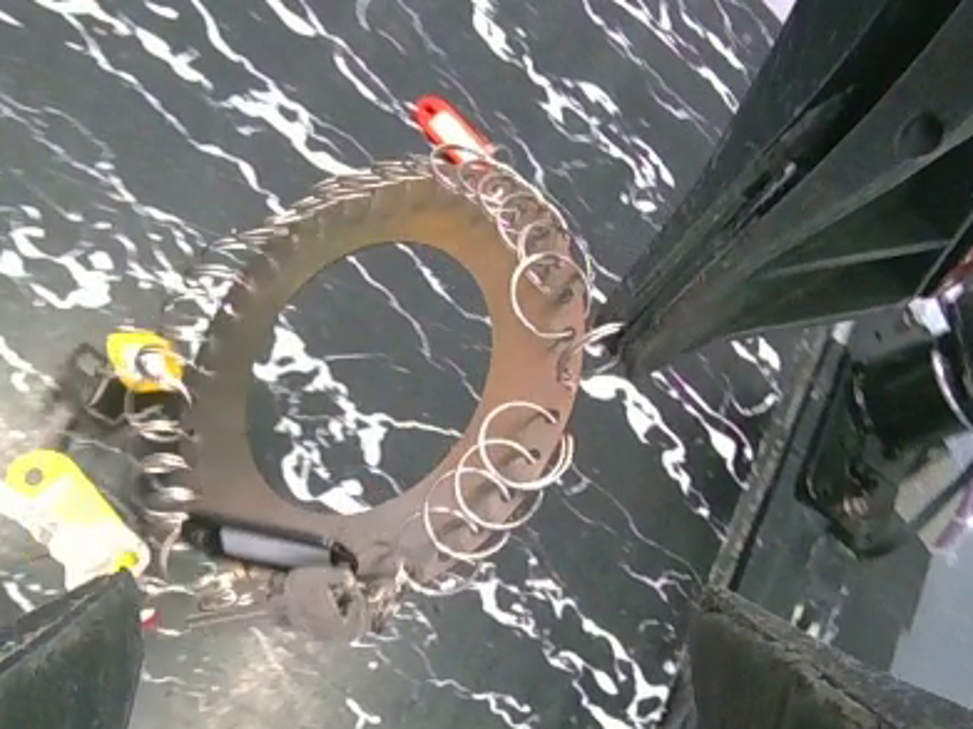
Query: Is the separation between the red key at pixel x=449, y=125 and the tool tip below 70 cm? Format: JSON
Result: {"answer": true}
